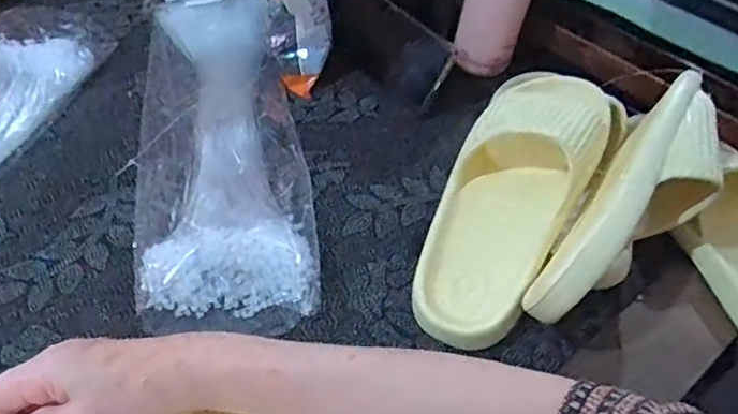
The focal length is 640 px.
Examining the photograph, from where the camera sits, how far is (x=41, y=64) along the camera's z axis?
2.066ft

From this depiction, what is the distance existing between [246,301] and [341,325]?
0.240 feet

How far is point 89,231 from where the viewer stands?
1.694 feet

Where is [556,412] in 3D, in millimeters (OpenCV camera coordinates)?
(92, 101, 316)

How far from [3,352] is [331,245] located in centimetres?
24.9

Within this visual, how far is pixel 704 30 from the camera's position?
1.890ft

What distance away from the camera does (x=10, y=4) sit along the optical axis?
0.72 m

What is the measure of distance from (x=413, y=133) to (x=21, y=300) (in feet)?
1.19

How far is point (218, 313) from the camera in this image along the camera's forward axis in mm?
471

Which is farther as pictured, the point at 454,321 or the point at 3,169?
the point at 3,169

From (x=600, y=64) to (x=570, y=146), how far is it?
10.19 inches

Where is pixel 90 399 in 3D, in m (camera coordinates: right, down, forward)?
(-0.148, 0.102, 0.337)

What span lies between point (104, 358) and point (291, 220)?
0.682ft

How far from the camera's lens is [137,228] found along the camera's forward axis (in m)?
0.52

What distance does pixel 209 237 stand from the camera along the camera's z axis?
1.564ft

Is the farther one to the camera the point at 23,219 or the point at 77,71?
the point at 77,71

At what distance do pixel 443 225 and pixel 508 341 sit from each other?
0.10 meters

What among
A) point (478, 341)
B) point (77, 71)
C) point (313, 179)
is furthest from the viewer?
point (77, 71)

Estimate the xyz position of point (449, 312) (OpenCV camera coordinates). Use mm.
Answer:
(58, 76, 459)

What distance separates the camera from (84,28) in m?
0.69

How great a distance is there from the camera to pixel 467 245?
0.49m

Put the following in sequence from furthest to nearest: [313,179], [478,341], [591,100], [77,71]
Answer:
[77,71] > [313,179] > [591,100] > [478,341]

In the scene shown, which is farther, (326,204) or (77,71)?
(77,71)
